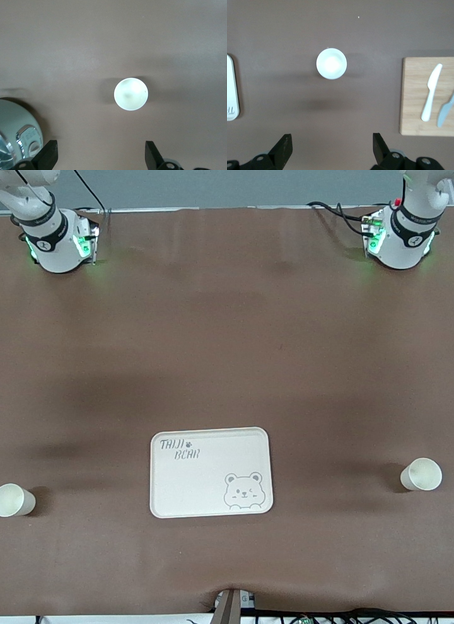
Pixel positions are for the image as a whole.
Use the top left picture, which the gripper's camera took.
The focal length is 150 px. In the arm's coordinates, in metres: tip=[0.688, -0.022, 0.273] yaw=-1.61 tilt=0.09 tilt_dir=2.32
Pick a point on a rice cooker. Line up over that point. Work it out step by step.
Rice cooker: pixel (9, 125)
Where the gripper would land: (113, 99)
Error right in the picture: about -0.242 m
Error up in the picture: about -0.041 m
Picture right, in the arm's axes = (cos(yaw), sin(yaw)) = (cos(-1.61), sin(-1.61)) = (-0.039, -0.999)
Picture up, in the arm's axes = (-sin(yaw), cos(yaw)) = (0.999, -0.039)
Move = error right * picture right + error up * picture up = -0.242 * (-0.039, -0.999) + (-0.041) * (0.999, -0.039) = (-0.032, 0.243) m
Target = tip + move = (0.688, -0.022) + (-0.032, 0.243) = (0.656, 0.221) m
Length of the move = sqrt((-0.032)^2 + 0.243^2) = 0.245 m
Lined up already (within 0.02 m)? 0.245 >= 0.02, so no
